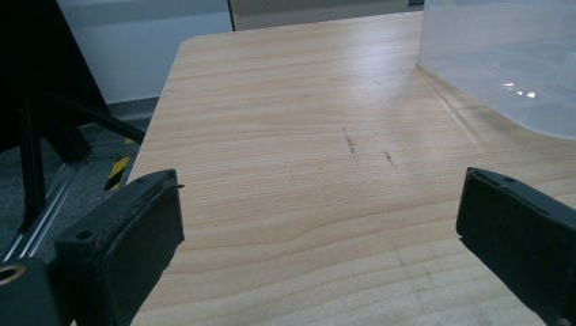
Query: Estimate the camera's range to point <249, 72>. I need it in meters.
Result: 0.420 m.
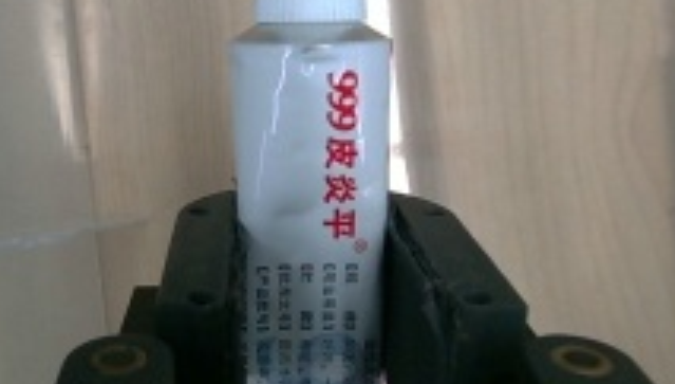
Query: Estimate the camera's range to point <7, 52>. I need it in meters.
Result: 0.180 m.
